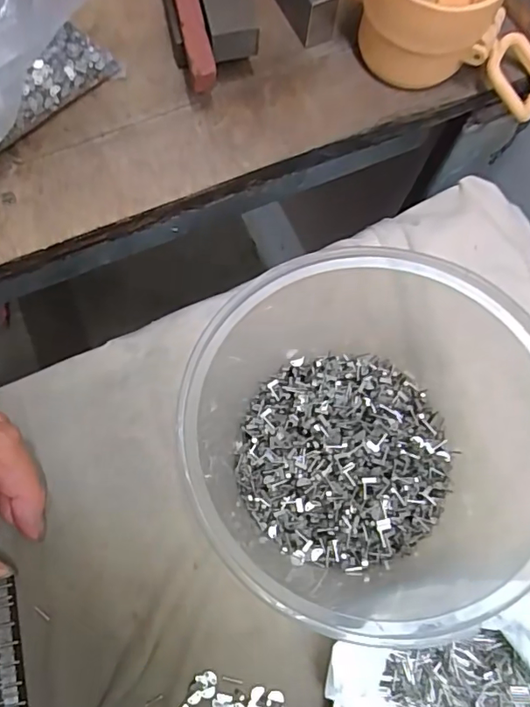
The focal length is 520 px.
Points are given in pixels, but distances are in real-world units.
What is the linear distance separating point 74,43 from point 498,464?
28.7 cm

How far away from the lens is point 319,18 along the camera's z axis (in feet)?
0.977

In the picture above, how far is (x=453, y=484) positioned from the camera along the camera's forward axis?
0.244 m

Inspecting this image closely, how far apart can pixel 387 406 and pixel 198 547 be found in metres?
0.110

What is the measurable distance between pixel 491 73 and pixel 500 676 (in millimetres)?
286

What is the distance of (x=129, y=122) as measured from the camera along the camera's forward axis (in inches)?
11.09

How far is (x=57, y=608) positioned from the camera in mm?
218

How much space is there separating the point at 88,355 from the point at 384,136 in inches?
7.74

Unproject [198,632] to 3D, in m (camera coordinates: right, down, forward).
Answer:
(-0.029, 0.123, 0.218)

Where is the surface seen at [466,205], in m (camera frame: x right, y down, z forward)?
(0.109, -0.080, 0.307)

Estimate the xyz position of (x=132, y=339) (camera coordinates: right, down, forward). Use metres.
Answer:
(-0.072, -0.006, 0.276)

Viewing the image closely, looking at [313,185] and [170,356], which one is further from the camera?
[313,185]

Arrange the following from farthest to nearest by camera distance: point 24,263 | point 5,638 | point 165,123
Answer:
point 165,123 > point 24,263 > point 5,638

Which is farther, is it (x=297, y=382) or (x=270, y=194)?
(x=270, y=194)

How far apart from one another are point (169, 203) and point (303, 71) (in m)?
0.109

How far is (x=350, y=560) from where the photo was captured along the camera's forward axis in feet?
0.769

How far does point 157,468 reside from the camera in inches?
9.58

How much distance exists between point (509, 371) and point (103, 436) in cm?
18.1

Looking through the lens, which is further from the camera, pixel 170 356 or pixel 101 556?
pixel 170 356

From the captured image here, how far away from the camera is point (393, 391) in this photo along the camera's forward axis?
0.255 metres

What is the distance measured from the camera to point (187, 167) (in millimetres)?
273

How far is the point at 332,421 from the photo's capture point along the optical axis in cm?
24.2

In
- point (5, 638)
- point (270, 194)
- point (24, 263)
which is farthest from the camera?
point (270, 194)
